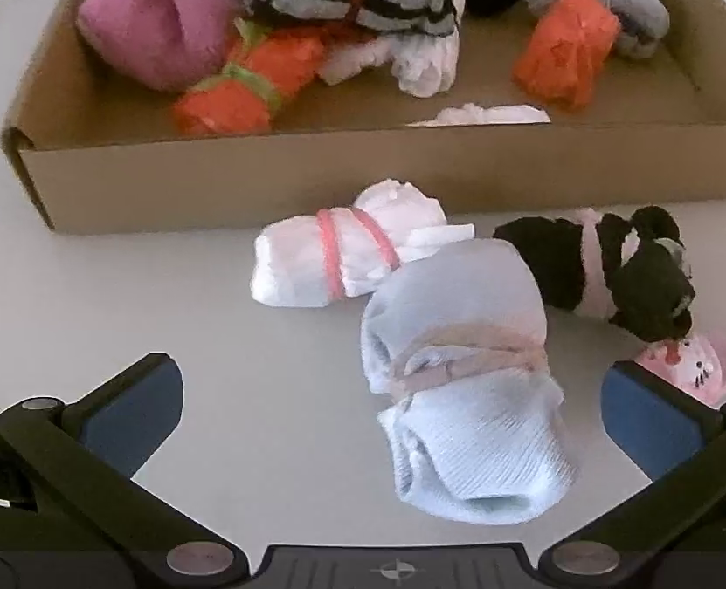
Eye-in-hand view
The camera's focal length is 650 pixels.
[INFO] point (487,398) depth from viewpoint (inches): 6
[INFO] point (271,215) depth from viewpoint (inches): 9
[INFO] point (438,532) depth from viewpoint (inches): 7
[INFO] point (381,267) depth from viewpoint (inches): 8
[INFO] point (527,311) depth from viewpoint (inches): 7
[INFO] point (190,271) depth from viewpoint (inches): 9
